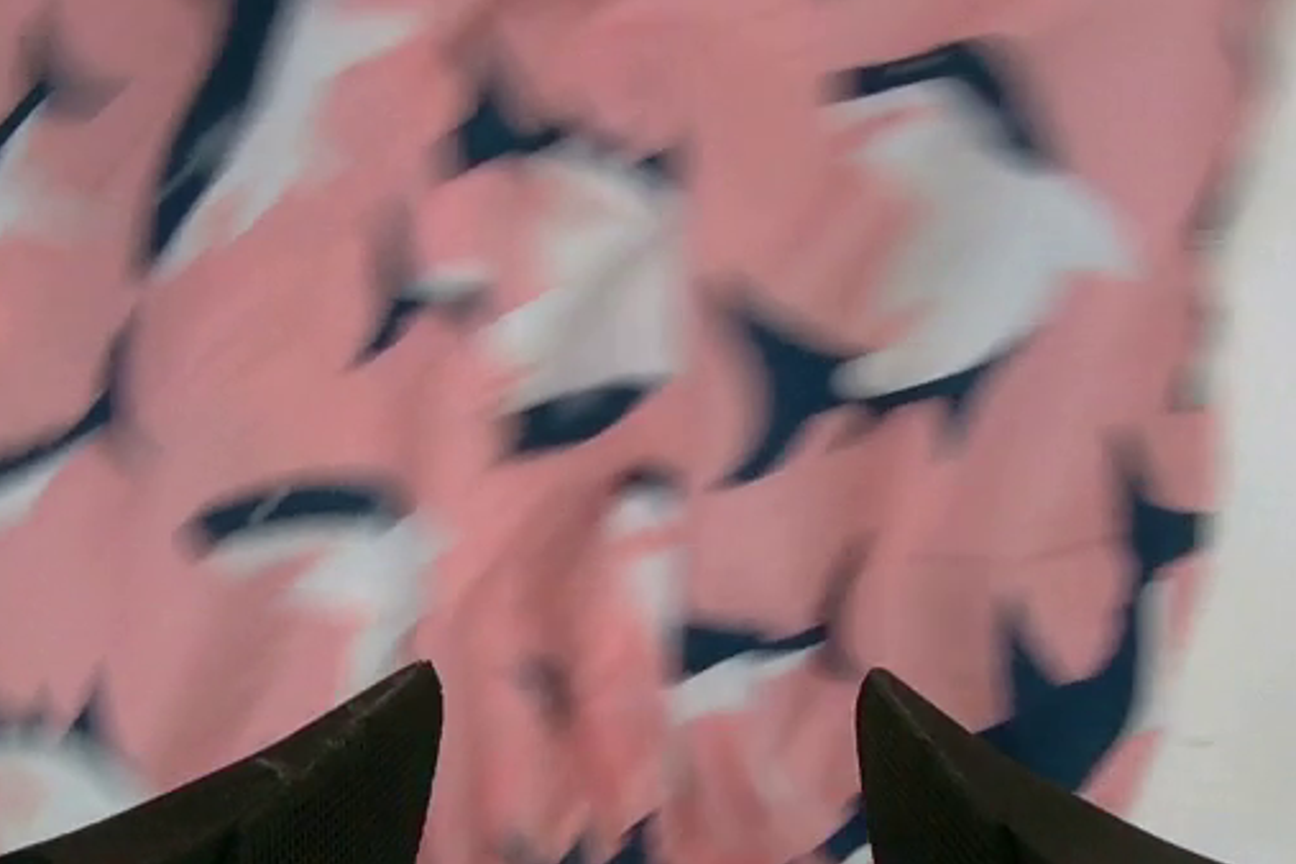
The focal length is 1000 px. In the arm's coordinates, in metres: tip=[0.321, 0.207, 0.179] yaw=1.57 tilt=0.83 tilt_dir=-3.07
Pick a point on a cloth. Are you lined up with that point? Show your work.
Cloth: pixel (658, 343)
Going straight down, the gripper lands at: (703, 607)
Offset right in the image ≈ -0.014 m
Offset up in the image ≈ 0.081 m
Image right, in the arm's axes = (cos(yaw), sin(yaw)) = (cos(1.57), sin(1.57)) = (0.001, 1.000)
Image up, in the arm's axes = (-sin(yaw), cos(yaw)) = (-1.000, 0.001)
Move = offset right × image right + offset up × image up = -0.014 × (0.001, 1.000) + 0.081 × (-1.000, 0.001) = (-0.081, -0.014) m
New position = tip + move = (0.321, 0.207) + (-0.081, -0.014) = (0.240, 0.193) m
Distance to move = √((-0.081)² + (-0.014)²) = 0.082 m
Lined up (within 0.02 m)? 0.082 ≥ 0.02, so no
